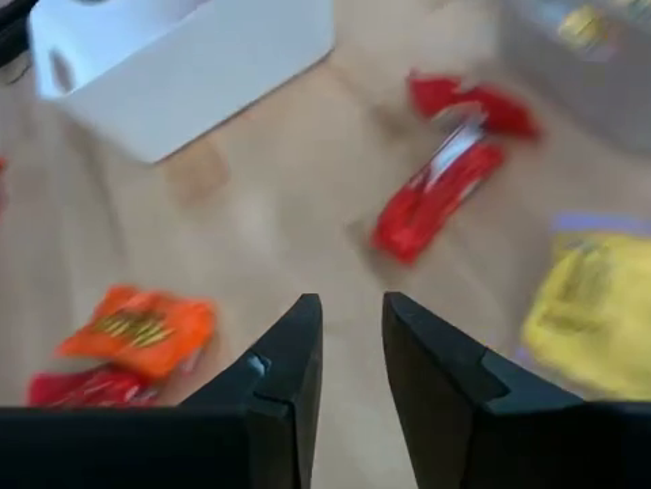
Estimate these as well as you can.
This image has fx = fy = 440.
Query: Compute the depth of the yellow packet at x=628, y=313 in camera coordinates. In centimetres, please.
Result: 17.8 centimeters
Query: Please determine how far apart the red packets at x=440, y=184 and pixel x=181, y=150 are. In centimetres, please.
Result: 19.4 centimeters
Query: Out of the red packets at x=440, y=184 and pixel x=181, y=150, which is closer in?
Result: the red packets at x=440, y=184
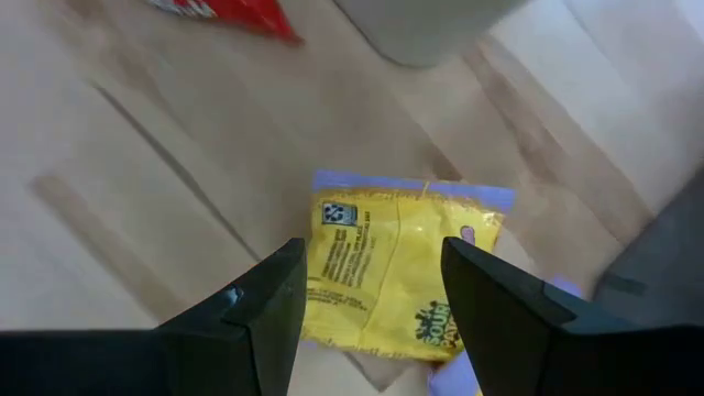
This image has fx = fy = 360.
Query: Compute the depth of the yellow candy at x=392, y=274 in camera coordinates. In centimetres, please.
Result: 13.3 centimeters
Query: Please determine how far apart the yellow candy at x=392, y=274 and pixel x=551, y=59 are. In centimetres, please.
Result: 11.9 centimeters
Query: Out of pixel x=83, y=375 and pixel x=241, y=151, which is closer in?
Result: pixel x=83, y=375
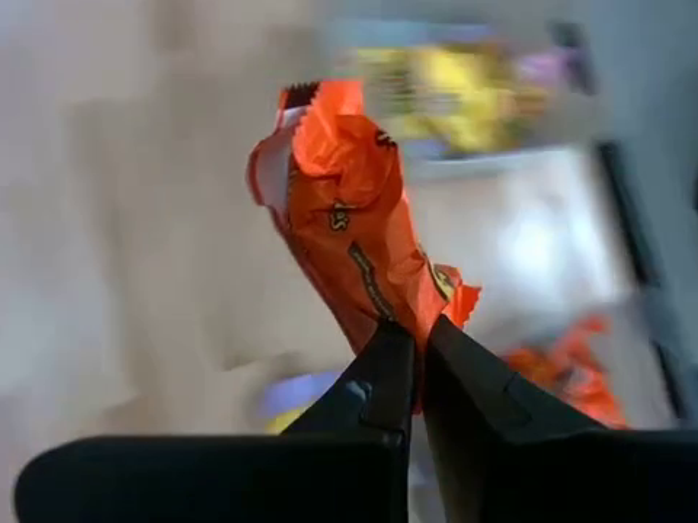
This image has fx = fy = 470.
Query: Compute the depth of the crinkly orange candy at x=351, y=211 in camera coordinates. In centimetres, please.
Result: 10.3 centimeters
Query: Please determine how far apart the crinkly orange candy at x=351, y=211 and pixel x=233, y=237 are. In centimetres, please.
Result: 18.1 centimeters
Query: Out of pixel x=326, y=50 and pixel x=53, y=256, which is closer in?
Result: pixel x=53, y=256
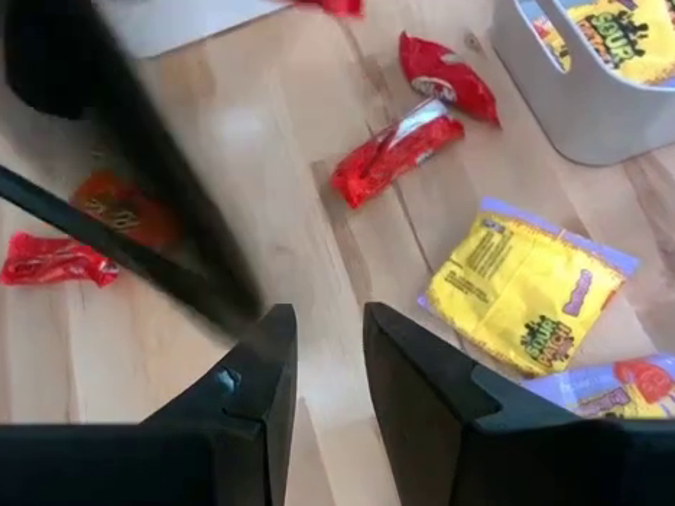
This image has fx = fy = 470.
Query: Compute the depth of pixel x=578, y=388 in camera coordinates. In centimetres, please.
Result: 23.3 centimeters
Query: Please determine how far apart the yellow packet at x=529, y=285 and pixel x=578, y=388 are. In centimetres, please.
Result: 5.2 centimeters
Query: Out of pixel x=74, y=20 and pixel x=599, y=136, which is closer in?
Result: pixel x=74, y=20
